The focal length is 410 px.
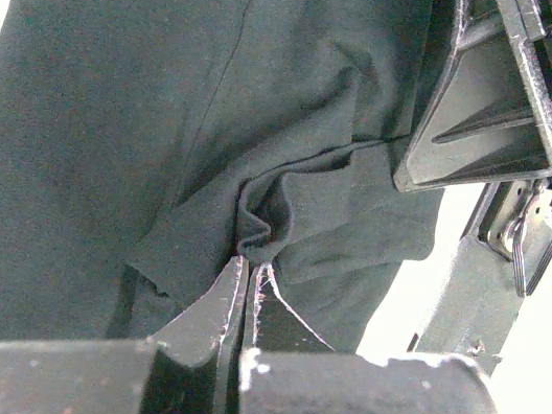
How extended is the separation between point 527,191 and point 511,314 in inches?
4.91

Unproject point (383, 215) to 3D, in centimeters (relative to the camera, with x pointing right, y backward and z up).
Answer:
(6.7, -25.9, -0.6)

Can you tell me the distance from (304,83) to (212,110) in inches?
2.07

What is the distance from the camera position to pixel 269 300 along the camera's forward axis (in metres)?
0.10

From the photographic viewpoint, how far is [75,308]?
17.6 centimetres

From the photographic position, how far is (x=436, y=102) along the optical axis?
7.59 inches

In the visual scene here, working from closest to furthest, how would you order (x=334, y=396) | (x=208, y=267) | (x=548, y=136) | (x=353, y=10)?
(x=334, y=396) < (x=548, y=136) < (x=208, y=267) < (x=353, y=10)

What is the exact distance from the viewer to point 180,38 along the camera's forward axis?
0.18 meters

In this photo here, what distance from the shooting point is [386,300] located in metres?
0.29

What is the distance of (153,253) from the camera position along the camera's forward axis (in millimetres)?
186

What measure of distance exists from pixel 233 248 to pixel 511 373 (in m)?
0.37

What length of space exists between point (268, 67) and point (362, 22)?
62 mm

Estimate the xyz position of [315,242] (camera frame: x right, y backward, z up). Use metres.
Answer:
(0.022, -0.232, -0.020)

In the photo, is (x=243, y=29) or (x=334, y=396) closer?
(x=334, y=396)

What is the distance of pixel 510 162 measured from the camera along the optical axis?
0.18 meters

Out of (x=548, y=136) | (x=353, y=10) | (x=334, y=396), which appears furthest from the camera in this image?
(x=353, y=10)

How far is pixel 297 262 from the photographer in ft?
0.74

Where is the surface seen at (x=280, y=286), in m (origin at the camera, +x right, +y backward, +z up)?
(0.002, -0.226, -0.044)

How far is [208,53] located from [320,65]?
0.203 ft

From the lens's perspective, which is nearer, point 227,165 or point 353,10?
point 227,165

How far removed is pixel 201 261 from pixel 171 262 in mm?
13

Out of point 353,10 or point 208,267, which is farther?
point 353,10

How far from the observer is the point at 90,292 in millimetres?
178
